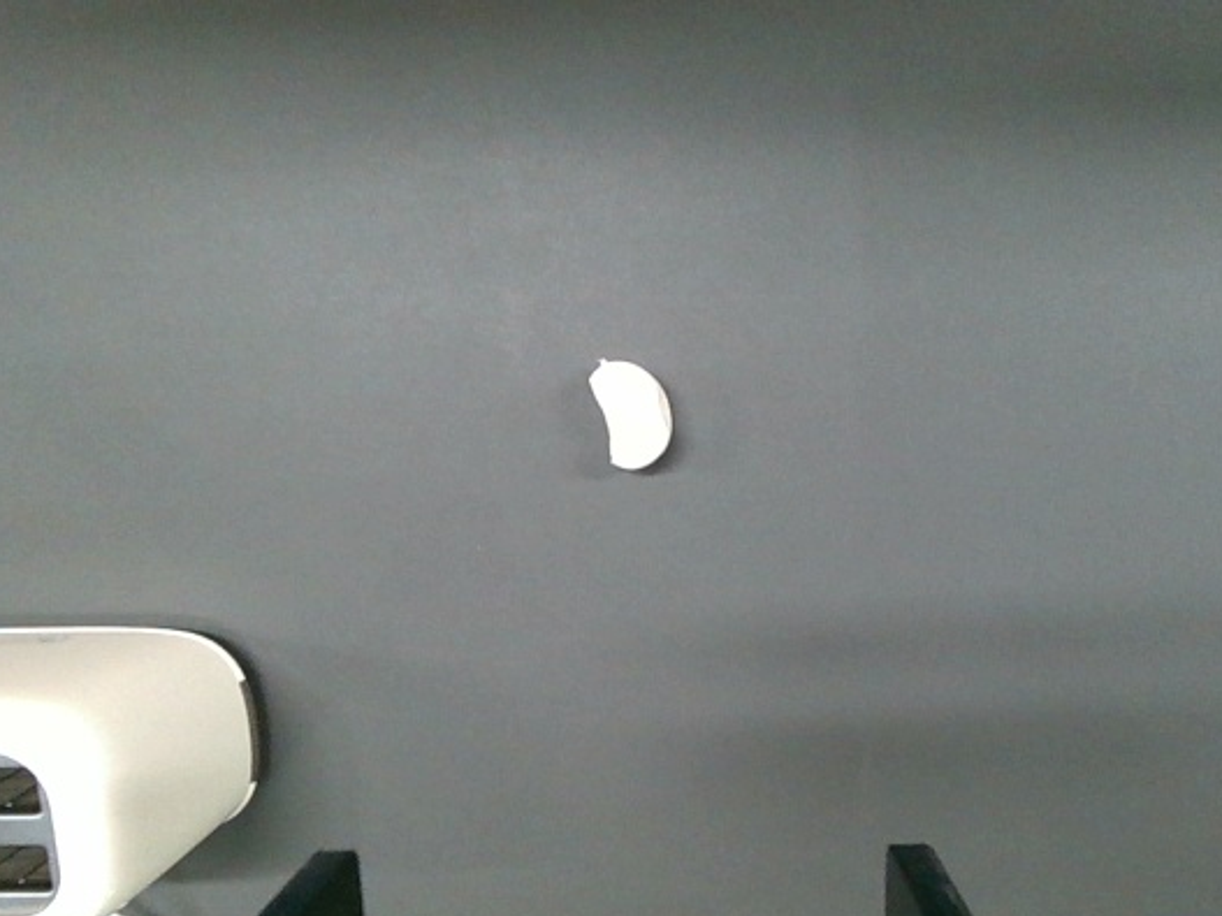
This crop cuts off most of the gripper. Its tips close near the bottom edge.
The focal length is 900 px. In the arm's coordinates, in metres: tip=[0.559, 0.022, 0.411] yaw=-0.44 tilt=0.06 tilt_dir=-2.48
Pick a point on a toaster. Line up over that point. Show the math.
Toaster: at (75, 766)
Spot straight below the gripper: (686, 571)
Error right in the picture ~ -0.295 m
Error up in the picture ~ -0.068 m
Picture right, in the arm's axes = (cos(yaw), sin(yaw)) = (cos(-0.44), sin(-0.44)) = (0.905, -0.426)
Picture up, in the arm's axes = (-sin(yaw), cos(yaw)) = (0.426, 0.905)
Move = error right * picture right + error up * picture up = -0.295 * (0.905, -0.426) + (-0.068) * (0.426, 0.905) = (-0.296, 0.064) m
Target = tip + move = (0.559, 0.022) + (-0.296, 0.064) = (0.263, 0.086) m
Length of the move = sqrt((-0.296)**2 + 0.064**2) = 0.303 m
Already lined up (within 0.02 m)? 0.303 >= 0.02, so no
